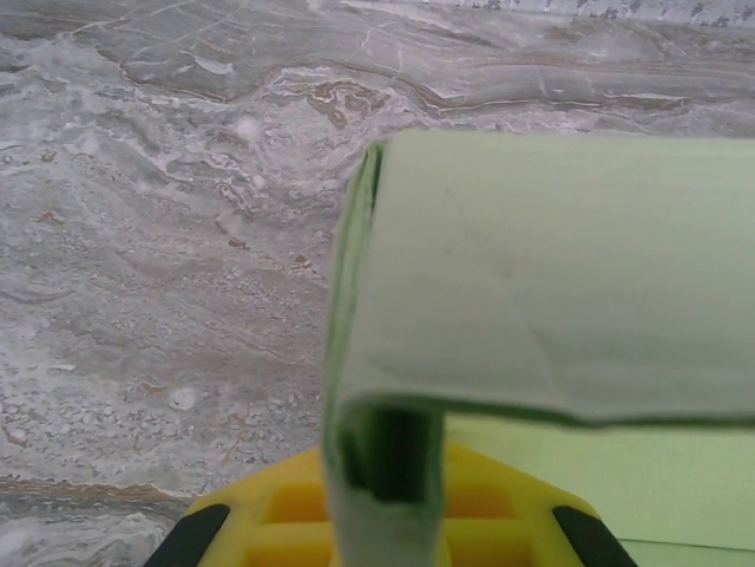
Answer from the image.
Would lining up on the green sheet located at [544, 280] mean heading right? Answer in JSON. Answer: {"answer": true}
up or down, gripper frame, gripper line to the green sheet located at [544, 280], how far
In cm, please. Roughly is fine. Answer in JSON. Use signs: + is down. Answer: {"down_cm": -4}
